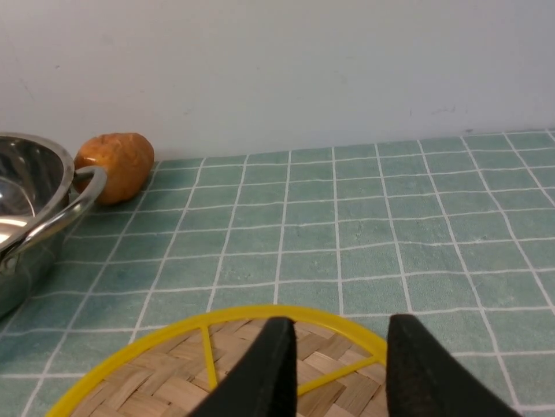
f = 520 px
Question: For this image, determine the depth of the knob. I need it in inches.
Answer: no knob in view

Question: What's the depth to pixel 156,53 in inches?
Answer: 19.2

